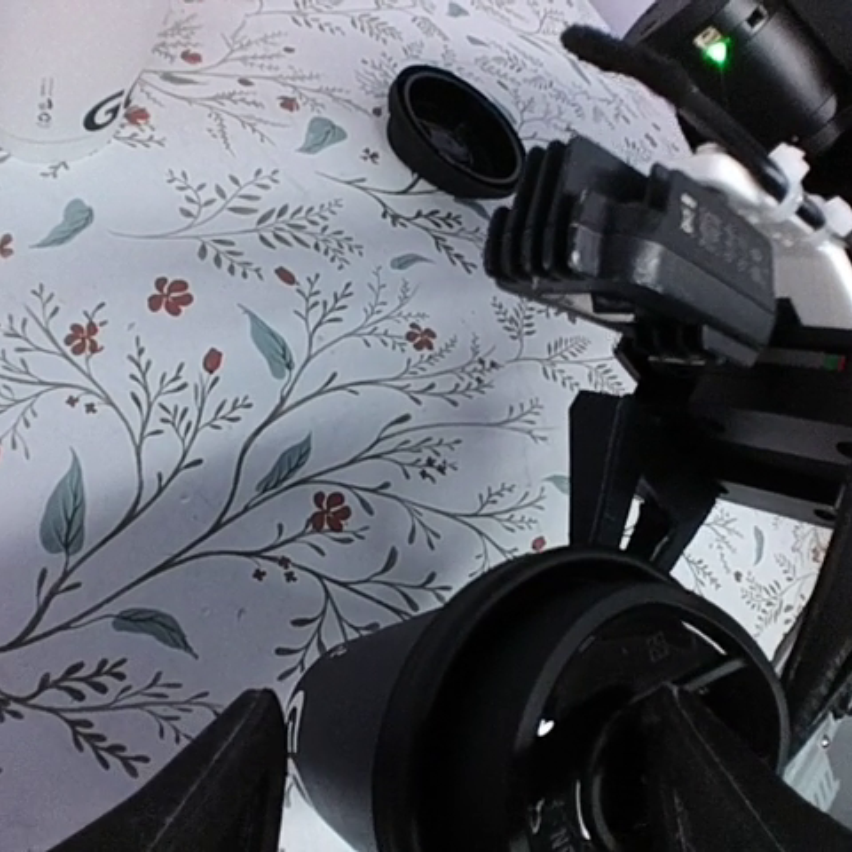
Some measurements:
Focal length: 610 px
To line up on the black lid at pixel [451, 134], the camera view shows the gripper should go up.
The end effector reaches the cup at pixel [61, 63] with its fingertips after moving 0.128 metres to the left, 0.128 metres up and 0.111 metres forward.
The lateral shift required before the jaws line up with the black lid at pixel [451, 134] is 0.008 metres to the left.
Measured from the camera, the black lid at pixel [451, 134] is 0.313 metres away.
